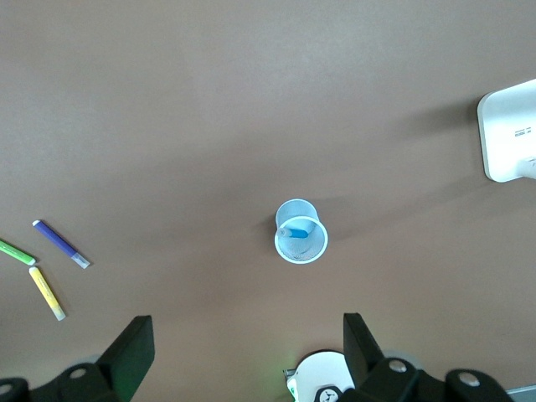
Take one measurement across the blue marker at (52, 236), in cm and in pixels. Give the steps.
Real size ≈ 13.3 cm
Endpoints: (34, 221), (87, 266)
Apparent size = √((87 - 34)² + (266 - 221)²) = 70 px
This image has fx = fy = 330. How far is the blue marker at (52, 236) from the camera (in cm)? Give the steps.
Depth = focal length × real size / apparent size = 330 × 13.3 / 70 = 62.7 cm
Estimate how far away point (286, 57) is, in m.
0.549
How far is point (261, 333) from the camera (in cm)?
72.8
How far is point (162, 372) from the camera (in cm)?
76.4
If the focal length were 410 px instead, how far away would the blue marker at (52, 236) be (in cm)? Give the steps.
Depth = focal length × real size / apparent size = 410 × 13.3 / 70 = 77.9 cm
